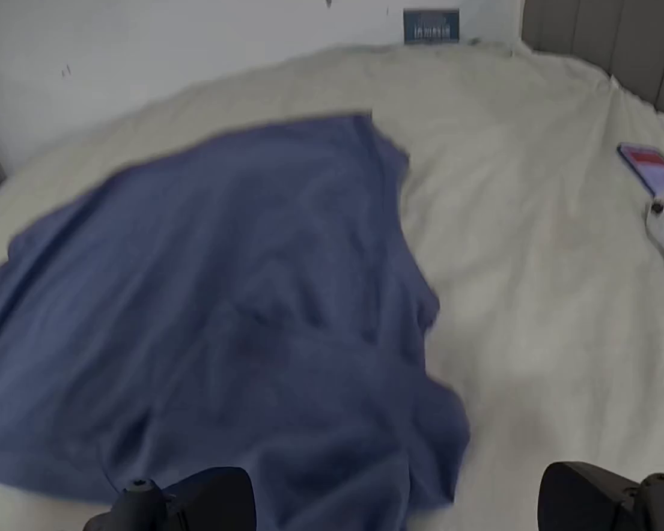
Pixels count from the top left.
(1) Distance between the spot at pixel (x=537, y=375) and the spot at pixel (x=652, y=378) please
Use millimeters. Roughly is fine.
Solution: 86 mm.
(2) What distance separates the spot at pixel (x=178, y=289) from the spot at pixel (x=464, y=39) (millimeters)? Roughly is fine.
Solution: 1130 mm.
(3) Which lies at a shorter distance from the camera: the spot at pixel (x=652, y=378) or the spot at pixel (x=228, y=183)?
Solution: The spot at pixel (x=652, y=378).
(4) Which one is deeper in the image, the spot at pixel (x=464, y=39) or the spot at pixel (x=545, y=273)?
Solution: The spot at pixel (x=464, y=39).
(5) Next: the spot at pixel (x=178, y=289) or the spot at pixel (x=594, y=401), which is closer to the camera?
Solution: The spot at pixel (x=594, y=401).
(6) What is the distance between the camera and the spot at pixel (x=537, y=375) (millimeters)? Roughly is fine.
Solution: 167 mm.
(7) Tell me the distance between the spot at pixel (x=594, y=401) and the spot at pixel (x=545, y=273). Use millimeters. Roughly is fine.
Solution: 101 mm.
